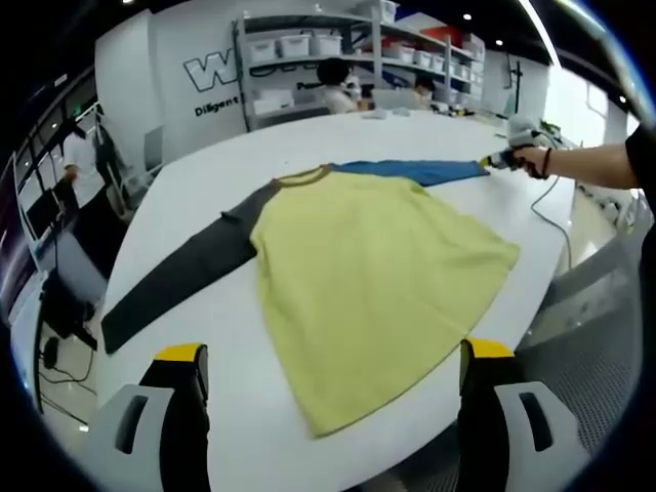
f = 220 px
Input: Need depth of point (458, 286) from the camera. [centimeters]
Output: about 23.0 centimetres
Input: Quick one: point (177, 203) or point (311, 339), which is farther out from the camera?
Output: point (177, 203)
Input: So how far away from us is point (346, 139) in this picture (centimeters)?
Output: about 66.2 centimetres
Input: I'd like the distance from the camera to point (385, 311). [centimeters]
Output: about 21.9 centimetres
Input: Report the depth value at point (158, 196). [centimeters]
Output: about 51.2 centimetres
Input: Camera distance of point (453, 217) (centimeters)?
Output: about 32.6 centimetres
